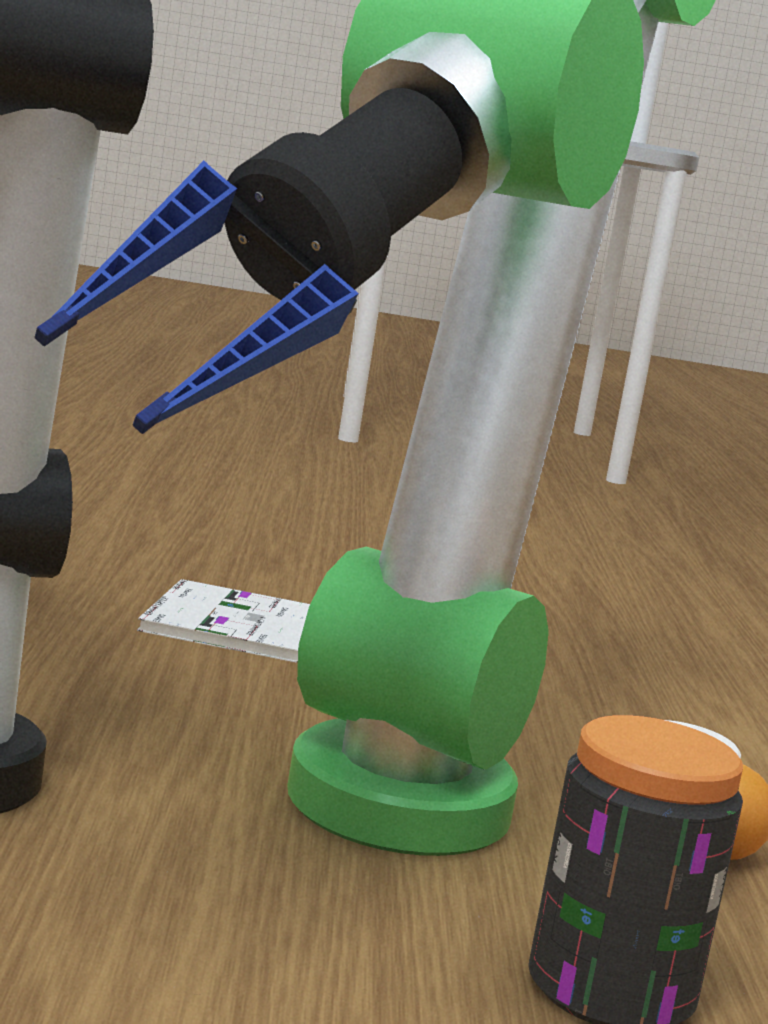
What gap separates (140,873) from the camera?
2.917 ft

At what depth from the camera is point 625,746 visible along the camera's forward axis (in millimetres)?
802

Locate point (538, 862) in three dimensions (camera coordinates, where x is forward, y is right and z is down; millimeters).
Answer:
(986, 94, 213)

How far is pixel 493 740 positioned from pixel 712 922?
0.695ft

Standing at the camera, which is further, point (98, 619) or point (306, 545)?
point (306, 545)

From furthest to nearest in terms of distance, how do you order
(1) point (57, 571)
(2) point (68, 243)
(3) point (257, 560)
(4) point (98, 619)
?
(3) point (257, 560) > (4) point (98, 619) > (1) point (57, 571) > (2) point (68, 243)

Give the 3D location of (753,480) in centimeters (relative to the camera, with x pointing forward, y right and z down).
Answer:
(246.4, 56.2, -4.8)

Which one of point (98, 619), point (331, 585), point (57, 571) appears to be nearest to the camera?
point (57, 571)

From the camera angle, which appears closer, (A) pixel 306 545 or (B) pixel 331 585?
(B) pixel 331 585

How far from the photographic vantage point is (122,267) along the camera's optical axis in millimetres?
687

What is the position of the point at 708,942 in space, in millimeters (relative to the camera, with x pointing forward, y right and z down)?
(812, 163, 216)

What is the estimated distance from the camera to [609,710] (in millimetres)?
1289

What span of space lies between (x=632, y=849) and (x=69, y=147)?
0.448 m

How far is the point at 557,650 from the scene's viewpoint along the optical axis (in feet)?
4.684

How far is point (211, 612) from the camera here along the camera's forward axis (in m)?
1.339

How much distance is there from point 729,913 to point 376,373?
6.747 feet

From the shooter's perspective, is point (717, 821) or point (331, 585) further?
point (331, 585)

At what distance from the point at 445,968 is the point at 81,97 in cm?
48.1

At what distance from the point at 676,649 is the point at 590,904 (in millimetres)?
719

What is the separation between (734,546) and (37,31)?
1.358 m

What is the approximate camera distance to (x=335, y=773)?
3.216ft

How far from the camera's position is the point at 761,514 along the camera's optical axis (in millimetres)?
2205

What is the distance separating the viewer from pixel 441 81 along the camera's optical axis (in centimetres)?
76.1
